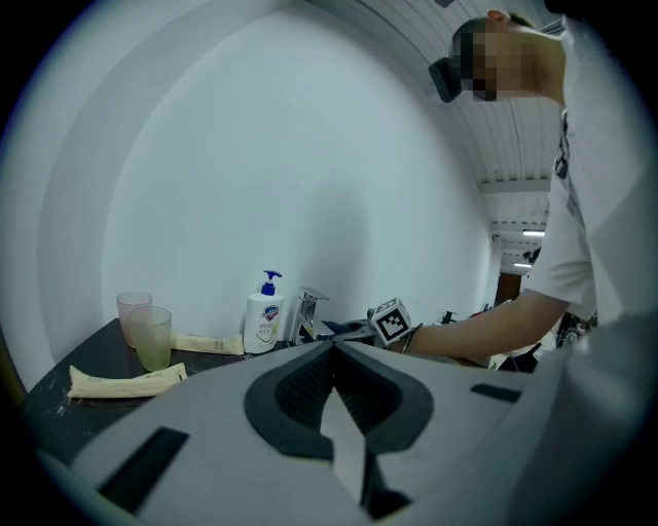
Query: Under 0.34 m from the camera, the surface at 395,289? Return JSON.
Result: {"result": false}
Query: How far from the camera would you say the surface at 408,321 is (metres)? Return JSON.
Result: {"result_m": 0.285}
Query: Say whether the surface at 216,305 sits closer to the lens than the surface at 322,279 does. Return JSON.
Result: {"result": true}
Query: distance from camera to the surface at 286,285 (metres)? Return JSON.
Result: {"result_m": 0.431}
